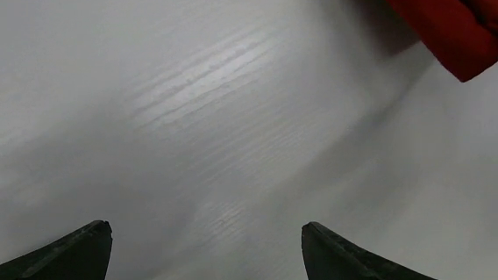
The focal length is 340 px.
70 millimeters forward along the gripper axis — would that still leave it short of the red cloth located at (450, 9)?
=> yes
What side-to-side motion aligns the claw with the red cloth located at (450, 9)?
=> Something like 13.9 centimeters to the right.
